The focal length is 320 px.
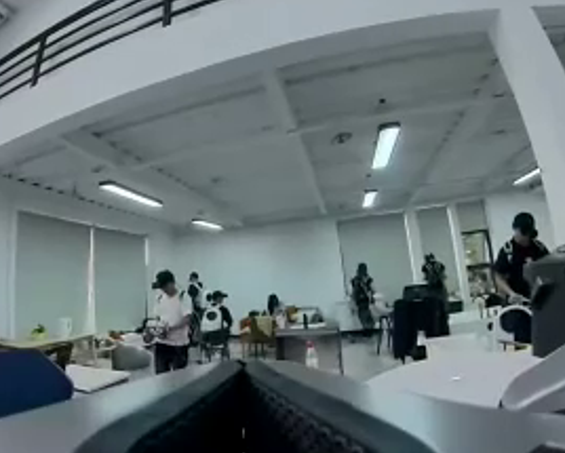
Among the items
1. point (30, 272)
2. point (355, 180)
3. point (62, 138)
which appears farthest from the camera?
point (355, 180)

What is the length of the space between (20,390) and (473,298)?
19.878 ft

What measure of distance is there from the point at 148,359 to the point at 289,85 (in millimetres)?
4051

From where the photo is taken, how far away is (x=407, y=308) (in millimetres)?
3356

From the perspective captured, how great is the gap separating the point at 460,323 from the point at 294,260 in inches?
108.50

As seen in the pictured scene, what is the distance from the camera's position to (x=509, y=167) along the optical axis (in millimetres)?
5097

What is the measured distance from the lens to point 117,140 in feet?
9.352

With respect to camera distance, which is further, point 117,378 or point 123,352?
point 123,352

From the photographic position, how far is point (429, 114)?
3.237 m

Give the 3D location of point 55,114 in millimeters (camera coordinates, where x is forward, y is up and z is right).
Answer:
(1930, 833, -1674)

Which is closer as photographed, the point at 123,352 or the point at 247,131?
the point at 247,131

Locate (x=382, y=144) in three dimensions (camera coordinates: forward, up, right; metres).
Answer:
(3.048, 0.796, 0.994)

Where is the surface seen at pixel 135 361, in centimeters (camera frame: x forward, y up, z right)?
(416.7, -201.1, -208.4)

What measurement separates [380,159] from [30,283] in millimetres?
4764

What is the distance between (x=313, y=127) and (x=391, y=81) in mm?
787

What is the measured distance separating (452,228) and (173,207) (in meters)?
4.703

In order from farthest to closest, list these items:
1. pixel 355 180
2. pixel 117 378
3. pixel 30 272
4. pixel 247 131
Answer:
1. pixel 355 180
2. pixel 30 272
3. pixel 247 131
4. pixel 117 378

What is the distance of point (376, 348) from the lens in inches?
197.06

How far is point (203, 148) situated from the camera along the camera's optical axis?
10.120 ft

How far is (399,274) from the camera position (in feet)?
17.295

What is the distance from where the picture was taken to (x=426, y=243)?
17.359 ft

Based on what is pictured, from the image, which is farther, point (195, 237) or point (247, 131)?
point (195, 237)

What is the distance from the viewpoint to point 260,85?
93.70 inches
